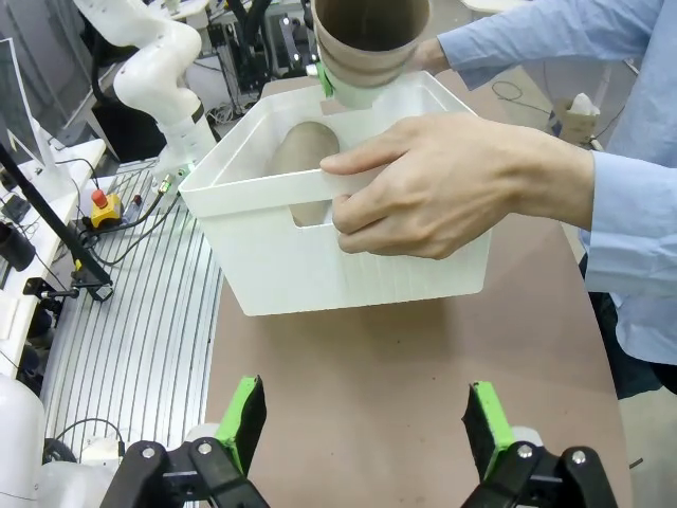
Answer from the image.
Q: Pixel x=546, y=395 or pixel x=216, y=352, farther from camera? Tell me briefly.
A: I'd go with pixel x=216, y=352.
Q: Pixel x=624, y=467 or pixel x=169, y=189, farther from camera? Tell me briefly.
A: I'd go with pixel x=169, y=189.
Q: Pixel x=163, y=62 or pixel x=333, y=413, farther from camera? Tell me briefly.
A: I'd go with pixel x=163, y=62.
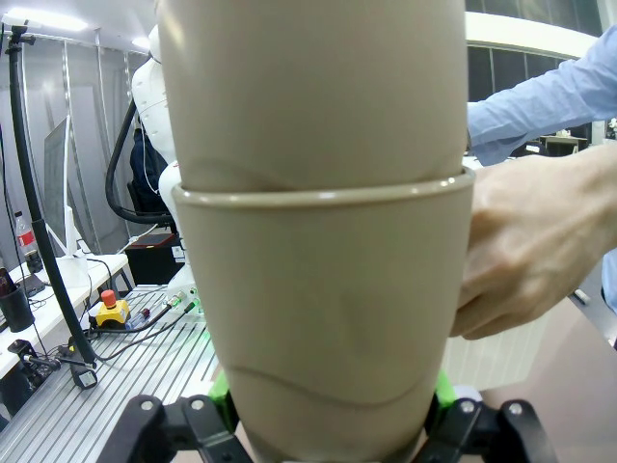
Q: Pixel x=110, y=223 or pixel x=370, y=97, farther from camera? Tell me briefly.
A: I'd go with pixel x=110, y=223.
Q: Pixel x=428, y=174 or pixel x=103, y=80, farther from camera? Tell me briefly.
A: I'd go with pixel x=103, y=80.
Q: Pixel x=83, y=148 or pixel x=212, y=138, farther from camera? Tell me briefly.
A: I'd go with pixel x=83, y=148.
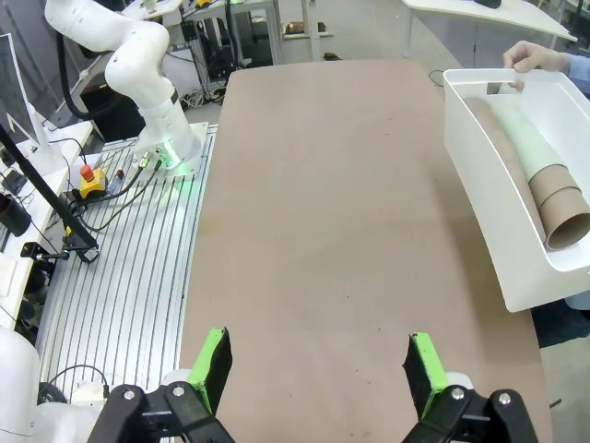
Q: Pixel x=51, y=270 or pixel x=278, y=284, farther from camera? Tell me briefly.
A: I'd go with pixel x=51, y=270.
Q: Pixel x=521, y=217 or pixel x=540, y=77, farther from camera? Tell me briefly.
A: I'd go with pixel x=540, y=77.
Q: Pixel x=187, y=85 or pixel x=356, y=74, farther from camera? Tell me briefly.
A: I'd go with pixel x=187, y=85.
